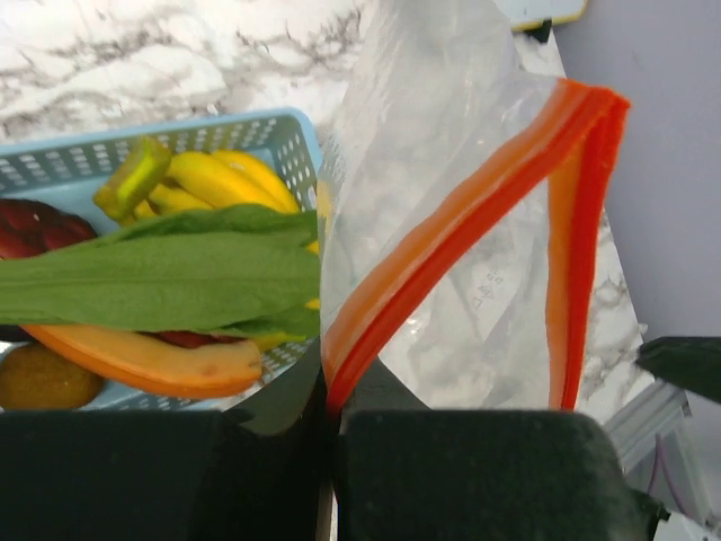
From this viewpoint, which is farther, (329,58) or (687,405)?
(687,405)

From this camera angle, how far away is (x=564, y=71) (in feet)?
2.213

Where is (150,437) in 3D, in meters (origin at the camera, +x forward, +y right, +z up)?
(0.032, -0.016, -0.012)

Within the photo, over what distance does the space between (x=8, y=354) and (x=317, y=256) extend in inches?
9.42

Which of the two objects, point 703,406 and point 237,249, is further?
point 703,406

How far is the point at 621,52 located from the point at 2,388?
791 millimetres

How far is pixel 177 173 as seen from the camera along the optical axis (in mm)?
323

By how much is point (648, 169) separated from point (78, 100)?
70.8cm

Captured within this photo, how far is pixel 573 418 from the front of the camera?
3.4 centimetres

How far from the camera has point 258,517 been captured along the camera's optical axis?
45 millimetres

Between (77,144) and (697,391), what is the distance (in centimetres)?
36.9

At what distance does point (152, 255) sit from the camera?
0.925 ft

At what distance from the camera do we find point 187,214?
0.301m

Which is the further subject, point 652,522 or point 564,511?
point 652,522

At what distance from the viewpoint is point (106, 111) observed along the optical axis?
38.2cm

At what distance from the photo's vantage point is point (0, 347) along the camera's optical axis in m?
0.336

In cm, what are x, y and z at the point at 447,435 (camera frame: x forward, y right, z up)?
(3.2, 0.6, -1.2)

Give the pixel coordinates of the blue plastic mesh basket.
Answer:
[287, 129]

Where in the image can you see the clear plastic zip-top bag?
[428, 102]
